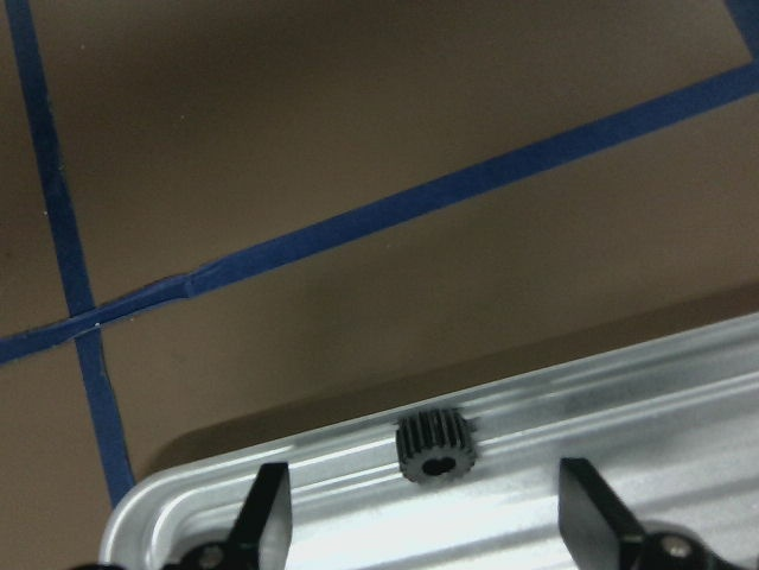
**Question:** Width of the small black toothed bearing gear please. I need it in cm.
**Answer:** 2.1cm

